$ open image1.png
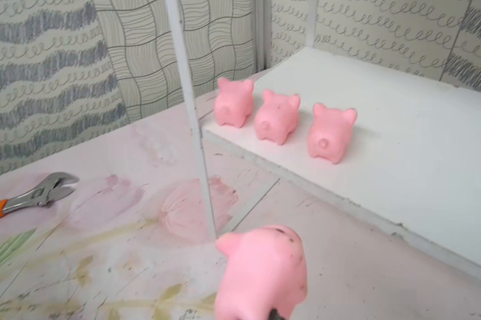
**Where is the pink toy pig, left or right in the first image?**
Right.

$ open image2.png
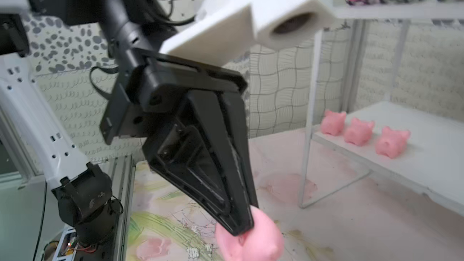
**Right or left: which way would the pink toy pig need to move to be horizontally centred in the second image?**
Left.

